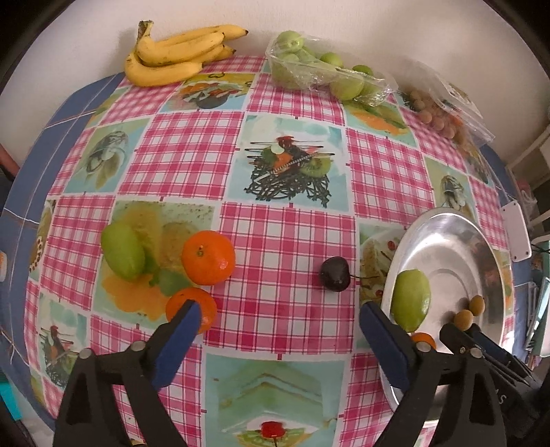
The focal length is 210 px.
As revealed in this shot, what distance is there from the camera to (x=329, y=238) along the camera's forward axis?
0.18 m

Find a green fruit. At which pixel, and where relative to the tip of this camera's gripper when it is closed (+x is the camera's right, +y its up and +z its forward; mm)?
(122,250), offset (-120, 28, 0)

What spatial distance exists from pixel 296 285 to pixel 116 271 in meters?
0.15

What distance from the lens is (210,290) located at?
0.16 metres

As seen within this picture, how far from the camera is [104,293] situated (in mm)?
143

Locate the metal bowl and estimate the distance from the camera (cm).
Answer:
(447, 227), 18.0 cm

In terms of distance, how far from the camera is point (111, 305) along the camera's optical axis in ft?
0.46

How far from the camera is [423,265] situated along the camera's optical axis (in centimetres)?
18.2

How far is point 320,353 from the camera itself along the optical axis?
0.496ft

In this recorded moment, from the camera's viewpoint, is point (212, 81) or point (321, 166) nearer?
point (321, 166)

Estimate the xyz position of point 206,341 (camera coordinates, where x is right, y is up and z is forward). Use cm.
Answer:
(-5.6, -7.8, 14.5)

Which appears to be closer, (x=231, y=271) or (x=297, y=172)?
(x=231, y=271)

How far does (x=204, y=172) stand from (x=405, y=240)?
0.19m

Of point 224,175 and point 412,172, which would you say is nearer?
point 224,175

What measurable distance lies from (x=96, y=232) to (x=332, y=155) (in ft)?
0.87

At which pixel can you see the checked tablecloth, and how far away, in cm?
[186, 162], 19.0 cm

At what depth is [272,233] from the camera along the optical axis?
177mm

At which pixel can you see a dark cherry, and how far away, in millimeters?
(335, 274), 152 millimeters

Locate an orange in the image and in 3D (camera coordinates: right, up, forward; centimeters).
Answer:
(208,312), at (-4.7, -4.7, 13.0)

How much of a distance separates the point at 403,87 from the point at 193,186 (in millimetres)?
437

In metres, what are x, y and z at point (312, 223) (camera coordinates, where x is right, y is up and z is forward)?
(0.029, 0.016, 0.183)

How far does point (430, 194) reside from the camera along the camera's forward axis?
0.699ft
